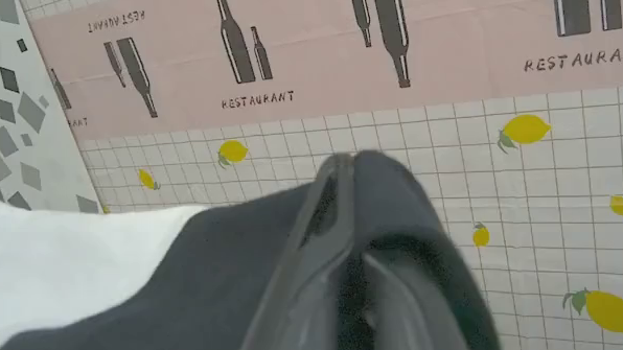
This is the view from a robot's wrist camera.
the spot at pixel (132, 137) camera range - 123.3 cm
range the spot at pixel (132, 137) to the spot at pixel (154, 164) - 8.2 cm
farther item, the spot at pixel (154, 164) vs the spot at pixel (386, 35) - the spot at pixel (154, 164)
